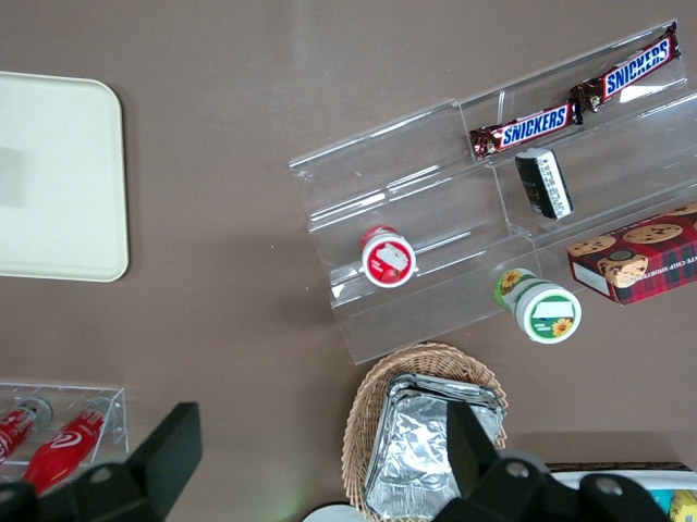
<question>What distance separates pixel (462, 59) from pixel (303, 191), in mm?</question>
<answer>255mm</answer>
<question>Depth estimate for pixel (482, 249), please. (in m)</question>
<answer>0.576m</answer>
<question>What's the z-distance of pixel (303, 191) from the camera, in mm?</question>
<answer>563mm</answer>
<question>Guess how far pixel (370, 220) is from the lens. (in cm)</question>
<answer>56.6cm</answer>
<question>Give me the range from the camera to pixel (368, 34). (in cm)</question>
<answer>51.9cm</answer>
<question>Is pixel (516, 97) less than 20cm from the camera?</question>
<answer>no</answer>
